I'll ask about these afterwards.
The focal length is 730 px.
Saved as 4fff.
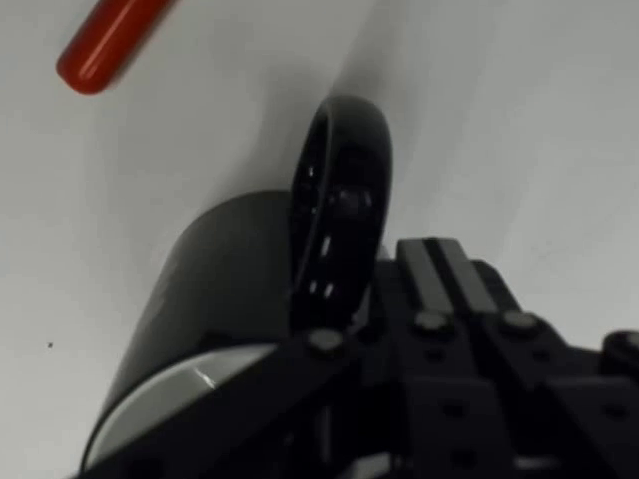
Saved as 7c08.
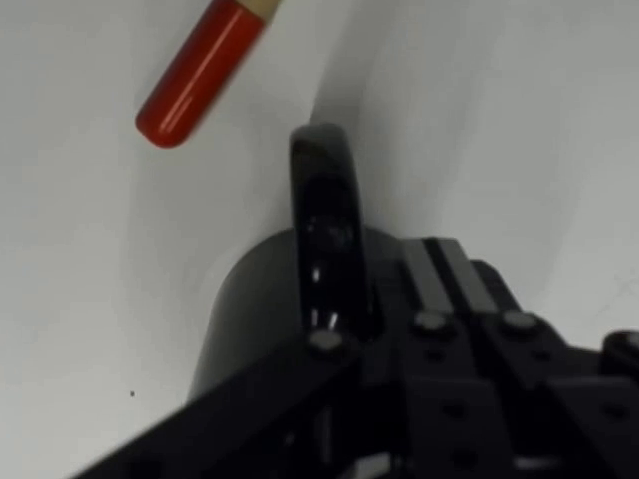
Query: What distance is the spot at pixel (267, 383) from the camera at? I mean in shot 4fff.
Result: approx. 10.9 centimetres
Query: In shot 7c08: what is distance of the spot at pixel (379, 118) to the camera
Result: approx. 22.7 centimetres
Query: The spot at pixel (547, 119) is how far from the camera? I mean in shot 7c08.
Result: approx. 22.7 centimetres
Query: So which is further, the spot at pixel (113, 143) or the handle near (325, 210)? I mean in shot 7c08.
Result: the spot at pixel (113, 143)
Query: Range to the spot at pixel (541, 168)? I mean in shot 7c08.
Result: approx. 23.2 centimetres
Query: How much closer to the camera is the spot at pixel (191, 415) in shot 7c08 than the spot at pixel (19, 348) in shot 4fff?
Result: 15.6 centimetres
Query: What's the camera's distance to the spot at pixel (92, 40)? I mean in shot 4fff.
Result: approx. 20.8 centimetres
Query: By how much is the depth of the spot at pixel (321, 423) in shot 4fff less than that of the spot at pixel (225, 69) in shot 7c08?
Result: 9.3 centimetres
